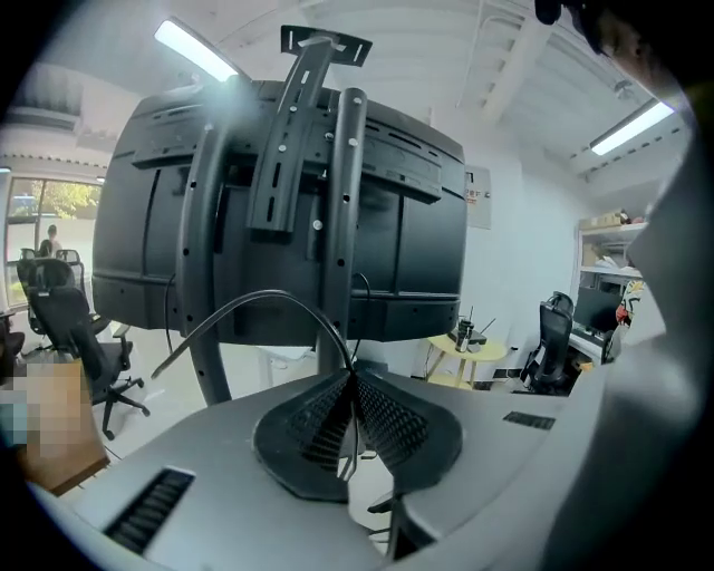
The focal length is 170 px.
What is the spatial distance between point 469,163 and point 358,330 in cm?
190.5

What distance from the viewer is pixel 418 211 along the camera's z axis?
16.78 inches

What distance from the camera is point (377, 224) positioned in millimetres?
392

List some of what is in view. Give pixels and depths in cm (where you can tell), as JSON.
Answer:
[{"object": "screen stand", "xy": [344, 212], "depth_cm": 23.0}, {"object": "thin dark cable", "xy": [268, 292]}]

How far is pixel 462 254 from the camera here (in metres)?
0.509

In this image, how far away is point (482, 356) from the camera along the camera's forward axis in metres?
0.867

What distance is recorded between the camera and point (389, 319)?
0.401 meters

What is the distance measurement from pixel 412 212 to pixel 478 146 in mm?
1822

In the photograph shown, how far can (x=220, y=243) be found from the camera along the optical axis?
0.264 metres

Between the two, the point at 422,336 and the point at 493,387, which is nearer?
the point at 422,336

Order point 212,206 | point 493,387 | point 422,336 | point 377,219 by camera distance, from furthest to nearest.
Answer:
point 493,387 → point 422,336 → point 377,219 → point 212,206

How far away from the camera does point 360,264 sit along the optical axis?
1.272 ft

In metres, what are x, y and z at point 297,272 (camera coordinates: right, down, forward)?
(-0.110, -0.018, 0.316)

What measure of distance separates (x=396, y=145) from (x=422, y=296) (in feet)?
1.231

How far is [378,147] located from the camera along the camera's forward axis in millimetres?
279

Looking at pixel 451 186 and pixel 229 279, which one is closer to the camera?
pixel 229 279

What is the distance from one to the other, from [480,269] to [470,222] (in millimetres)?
445

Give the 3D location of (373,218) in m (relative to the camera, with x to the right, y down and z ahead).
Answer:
(0.045, -0.154, 0.386)
